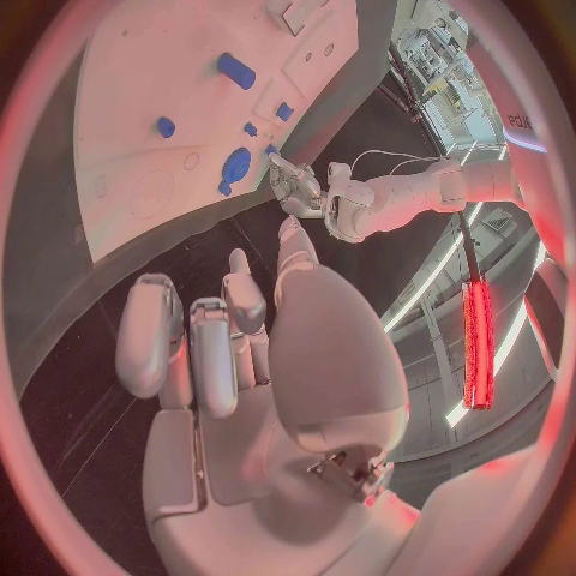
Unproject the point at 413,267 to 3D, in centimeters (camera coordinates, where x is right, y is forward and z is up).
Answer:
(104.7, 104.1, 13.4)

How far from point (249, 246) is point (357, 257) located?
0.728m

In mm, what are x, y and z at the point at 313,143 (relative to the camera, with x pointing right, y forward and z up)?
(111, 483, 412)

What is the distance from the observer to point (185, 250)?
667 mm

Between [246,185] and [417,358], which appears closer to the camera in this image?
[246,185]

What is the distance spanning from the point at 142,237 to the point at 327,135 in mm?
648

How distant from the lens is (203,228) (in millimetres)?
338

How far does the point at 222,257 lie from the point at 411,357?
2928 mm

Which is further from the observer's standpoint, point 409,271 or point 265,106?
point 409,271

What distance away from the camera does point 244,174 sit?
27.8cm

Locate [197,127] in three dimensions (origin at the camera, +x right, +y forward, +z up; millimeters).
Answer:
(-98, 137, 148)

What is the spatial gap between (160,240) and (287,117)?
28.2 cm

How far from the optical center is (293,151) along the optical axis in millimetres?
419

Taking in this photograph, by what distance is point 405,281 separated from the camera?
1.080 m

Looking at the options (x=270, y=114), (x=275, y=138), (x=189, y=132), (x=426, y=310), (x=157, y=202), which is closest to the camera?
(x=189, y=132)

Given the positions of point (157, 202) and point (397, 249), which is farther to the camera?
point (397, 249)

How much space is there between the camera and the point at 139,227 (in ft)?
0.538

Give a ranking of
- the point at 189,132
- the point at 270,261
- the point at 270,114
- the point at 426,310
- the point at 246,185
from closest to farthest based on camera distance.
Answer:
1. the point at 189,132
2. the point at 270,114
3. the point at 246,185
4. the point at 270,261
5. the point at 426,310

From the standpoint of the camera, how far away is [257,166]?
331mm

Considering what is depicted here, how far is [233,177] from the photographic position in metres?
0.257

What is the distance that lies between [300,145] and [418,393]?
315.6cm

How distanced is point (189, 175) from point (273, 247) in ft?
2.486

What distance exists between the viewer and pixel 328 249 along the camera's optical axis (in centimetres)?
105.3
